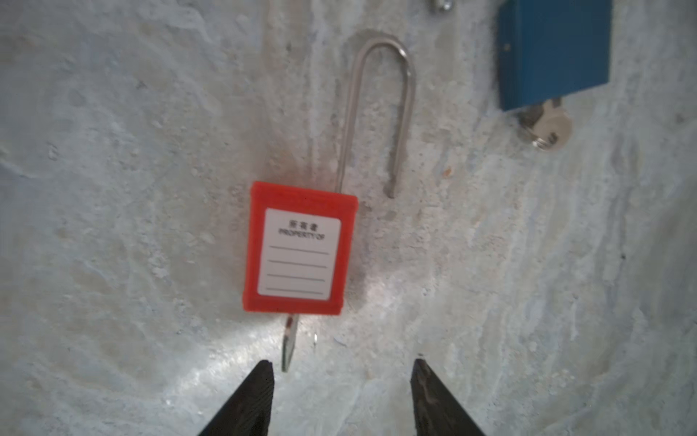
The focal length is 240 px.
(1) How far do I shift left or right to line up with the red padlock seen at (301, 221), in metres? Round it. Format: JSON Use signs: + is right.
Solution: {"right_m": -0.01}
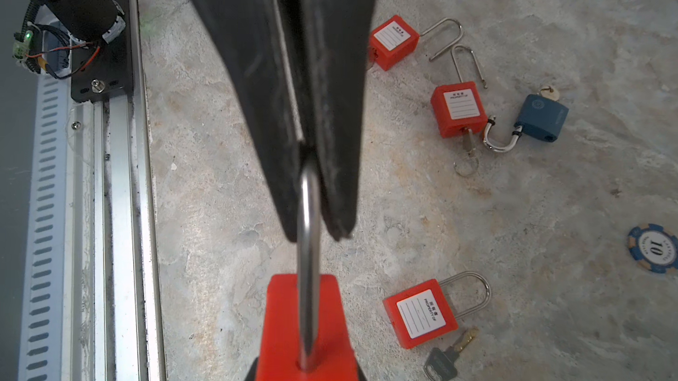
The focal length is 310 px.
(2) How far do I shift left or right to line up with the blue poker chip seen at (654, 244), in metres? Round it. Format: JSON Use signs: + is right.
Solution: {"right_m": 0.31}
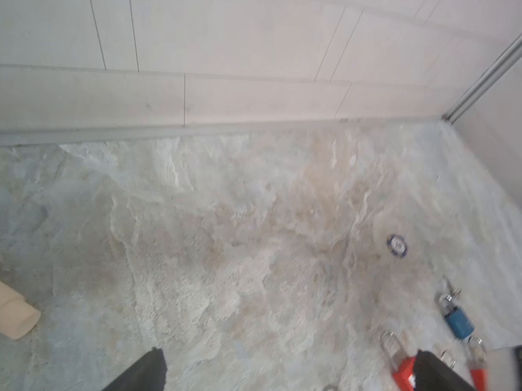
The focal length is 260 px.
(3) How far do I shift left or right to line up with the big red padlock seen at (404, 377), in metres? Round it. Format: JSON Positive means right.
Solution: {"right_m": 0.15}
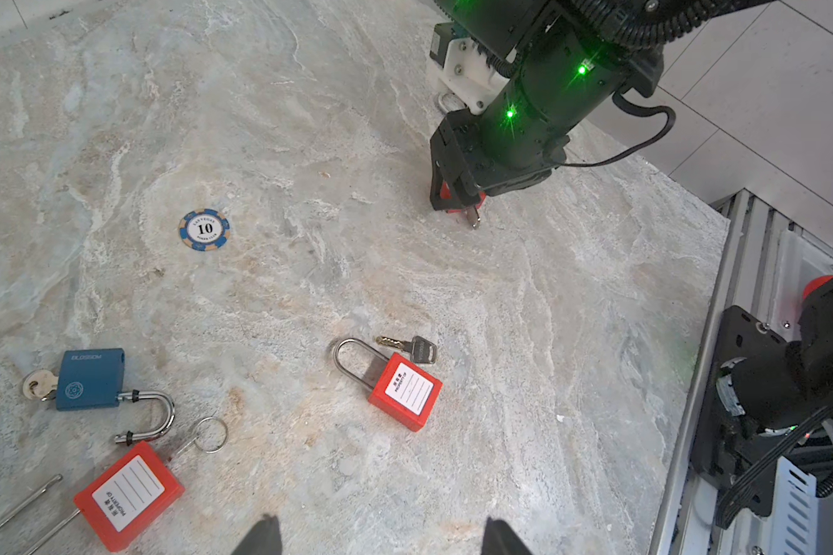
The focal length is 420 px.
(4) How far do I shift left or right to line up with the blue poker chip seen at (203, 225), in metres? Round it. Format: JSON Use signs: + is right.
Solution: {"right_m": -0.15}
